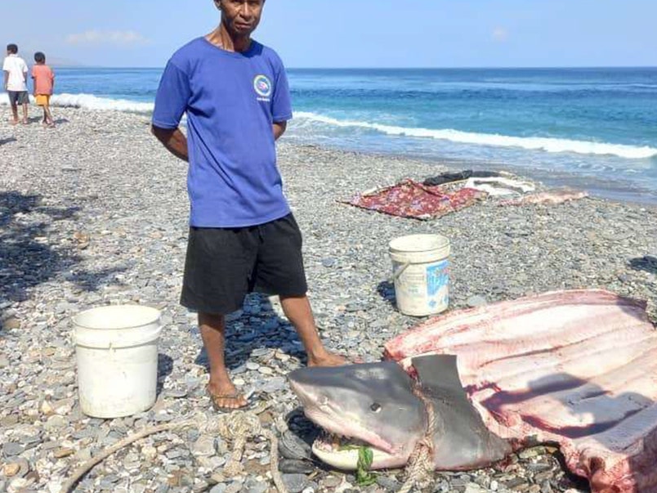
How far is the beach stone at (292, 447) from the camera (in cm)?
355.9
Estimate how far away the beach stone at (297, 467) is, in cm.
346.9
